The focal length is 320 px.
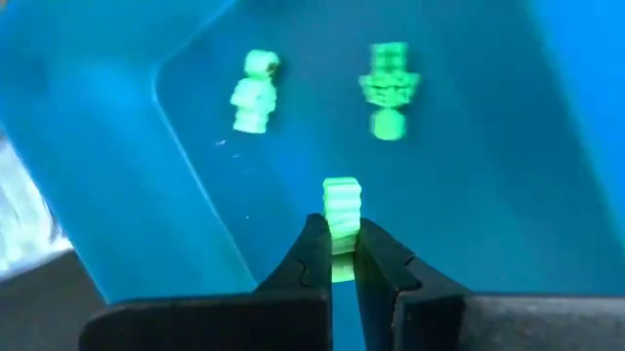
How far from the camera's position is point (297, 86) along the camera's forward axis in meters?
0.140

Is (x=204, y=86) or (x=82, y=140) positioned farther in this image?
(x=204, y=86)

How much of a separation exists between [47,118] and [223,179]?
0.253 feet

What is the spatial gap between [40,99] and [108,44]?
0.118 feet

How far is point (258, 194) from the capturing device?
164 millimetres

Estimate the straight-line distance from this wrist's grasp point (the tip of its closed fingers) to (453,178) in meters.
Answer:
0.049

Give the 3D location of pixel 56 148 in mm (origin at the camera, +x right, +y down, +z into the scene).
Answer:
(-105, -11, 125)

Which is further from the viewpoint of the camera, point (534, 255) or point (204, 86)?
point (204, 86)

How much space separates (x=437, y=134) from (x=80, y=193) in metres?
0.145

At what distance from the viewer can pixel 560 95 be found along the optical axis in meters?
0.105

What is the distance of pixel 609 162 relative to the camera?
0.346 ft

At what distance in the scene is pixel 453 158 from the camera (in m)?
0.123

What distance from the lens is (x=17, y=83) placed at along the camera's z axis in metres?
0.117

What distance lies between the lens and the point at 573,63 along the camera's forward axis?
101 millimetres

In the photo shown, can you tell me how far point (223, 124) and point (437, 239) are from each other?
0.115 meters

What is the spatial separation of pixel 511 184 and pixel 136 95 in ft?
0.587

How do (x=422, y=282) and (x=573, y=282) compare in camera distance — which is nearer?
(x=422, y=282)

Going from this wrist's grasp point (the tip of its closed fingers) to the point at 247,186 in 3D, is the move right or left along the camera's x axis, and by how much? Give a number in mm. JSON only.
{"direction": "left", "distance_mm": 48}

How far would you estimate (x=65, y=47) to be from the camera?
0.124 m

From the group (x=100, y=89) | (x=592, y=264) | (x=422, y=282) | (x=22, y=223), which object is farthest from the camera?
(x=22, y=223)

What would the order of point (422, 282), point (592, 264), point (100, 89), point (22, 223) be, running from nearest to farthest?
point (422, 282) < point (592, 264) < point (100, 89) < point (22, 223)

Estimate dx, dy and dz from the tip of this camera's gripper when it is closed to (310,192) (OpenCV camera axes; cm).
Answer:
(-1.5, -1.0, 4.3)

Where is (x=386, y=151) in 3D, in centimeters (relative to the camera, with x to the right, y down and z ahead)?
(2.8, -1.0, 13.3)

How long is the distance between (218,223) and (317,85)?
96 mm

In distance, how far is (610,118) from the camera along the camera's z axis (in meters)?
0.102

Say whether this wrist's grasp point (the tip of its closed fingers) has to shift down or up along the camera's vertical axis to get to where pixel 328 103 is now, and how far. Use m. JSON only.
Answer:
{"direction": "up", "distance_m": 0.049}

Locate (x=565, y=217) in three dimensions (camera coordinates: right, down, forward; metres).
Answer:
(0.090, 0.016, 0.114)
